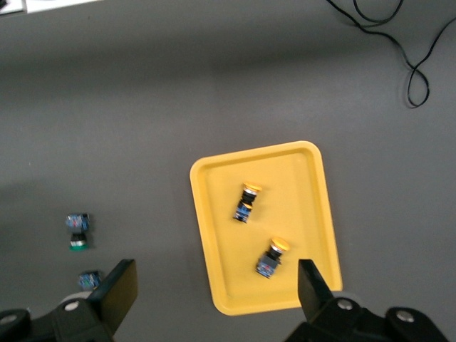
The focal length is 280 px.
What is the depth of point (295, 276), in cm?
58.7
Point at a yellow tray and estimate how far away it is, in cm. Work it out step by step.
Position in the image: (290, 210)
Opposite edges: (252, 149), (280, 308)
Size in the image = √((280 − 252)² + (308 − 149)²) = 161 px
Real size ≈ 33.2 cm
Distance = focal length × real size / size in the image = 280 × 33.2 / 161 = 57.7 cm
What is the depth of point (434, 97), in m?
0.541
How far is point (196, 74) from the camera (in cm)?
57.9
